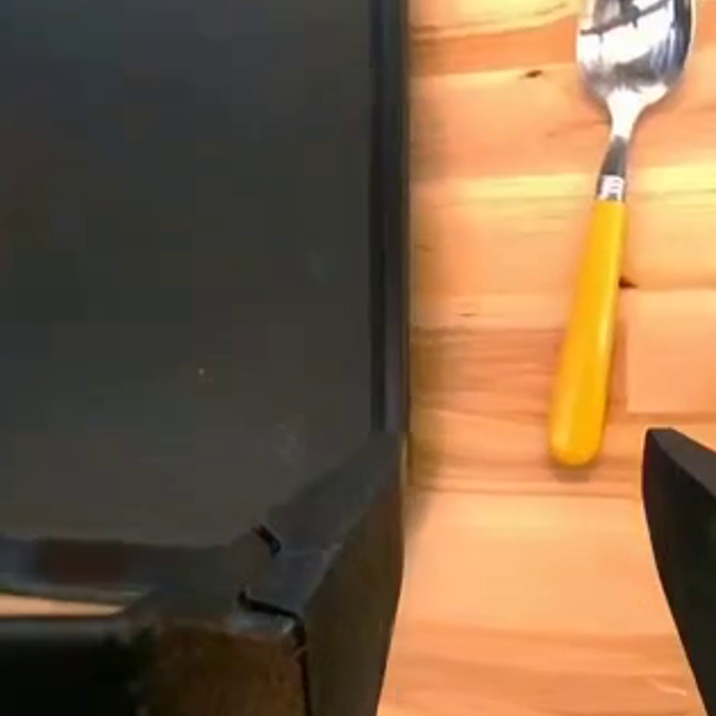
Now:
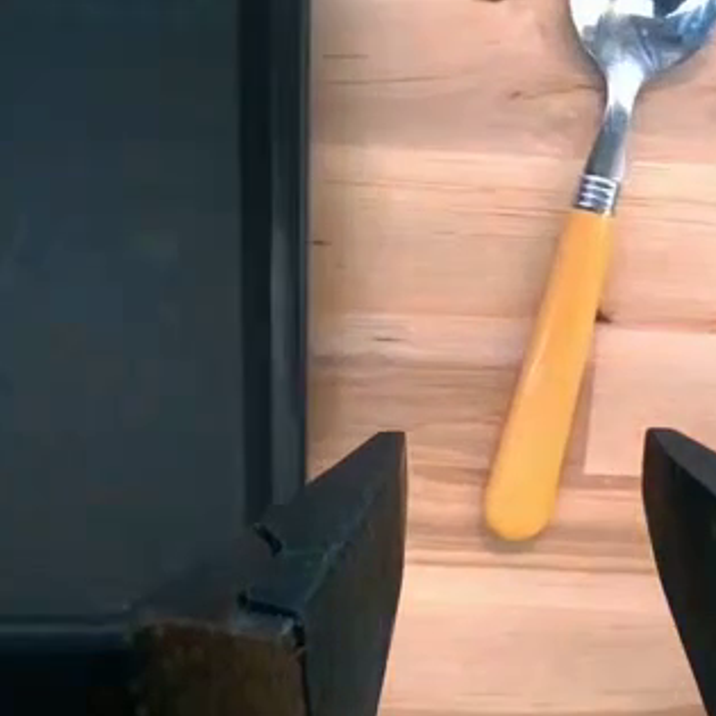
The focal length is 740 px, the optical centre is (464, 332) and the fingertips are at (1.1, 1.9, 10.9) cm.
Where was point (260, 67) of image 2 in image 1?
[376, 134]
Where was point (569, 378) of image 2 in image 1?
[601, 337]
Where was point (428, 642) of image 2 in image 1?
[502, 565]
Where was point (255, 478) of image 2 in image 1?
[376, 423]
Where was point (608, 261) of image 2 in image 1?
[624, 243]
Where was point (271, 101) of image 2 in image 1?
[382, 152]
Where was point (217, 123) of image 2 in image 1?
[352, 178]
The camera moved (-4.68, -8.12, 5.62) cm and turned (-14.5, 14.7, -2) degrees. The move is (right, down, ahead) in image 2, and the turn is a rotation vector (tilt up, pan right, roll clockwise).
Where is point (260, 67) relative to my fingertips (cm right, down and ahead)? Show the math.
Same point in image 1: (376, 134)
Lens distortion: small
Corrected for the turn = (376, 134) rotated by (14.5, -14.7, 2) degrees = (161, -118)
Shift in y = -118 − 67 = -185 px
Pixels from centre = -118 − 332 = -450 px
Depth = (focal length × move down − pixels from centre × move ahead) ÷ shift = (740 × (-8.12) − (-450) × 5.62) ÷ (-185) = (-6008.8 − (-2529)) ÷ (-185) = -3479.8 ÷ (-185) = 18.8 cm
Right of the camera = (x − centre x) × depth ÷ focal length = (260 − 464) × 18.8 ÷ 740 = -5.2 cm
Down from the camera = (y − centre y) × depth ÷ focal length = (67 − 332) × 18.8 ÷ 740 = -6.7 cm
From the fingertips = (right, down, depth) − fingertips = (-5.2, -6.7, 18.8) − (1.1, 1.9, 10.9) = (-6.3, -8.6, 7.9) cm
Is that point where the fingertips would close? no
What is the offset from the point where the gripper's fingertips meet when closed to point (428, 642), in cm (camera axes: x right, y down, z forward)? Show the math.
Same point in image 1: (502, 565)
Lens distortion: small
Corrected for the turn = (502, 565) rotated by (14.5, -14.7, 2) degrees = (307, 370)
Shift in y = 370 − 642 = -272 px
Pixels from centre = 370 − 332 = 38 px
Depth = (focal length × move down − pixels from centre × move ahead) ÷ shift = (740 × (-8.12) − 38 × 5.62) ÷ (-272) = (-6008.8 − 213.56) ÷ (-272) = -6222.36 ÷ (-272) = 22.9 cm
Right of the camera = (x − centre x) × depth ÷ focal length = (428 − 464) × 22.9 ÷ 740 = -1.1 cm
Down from the camera = (y − centre y) × depth ÷ focal length = (642 − 332) × 22.9 ÷ 740 = 9.6 cm
From the fingertips = (right, down, depth) − fingertips = (-1.1, 9.6, 22.9) − (1.1, 1.9, 10.9) = (-2.2, 7.7, 12.0) cm
Is that point where the fingertips would close? no
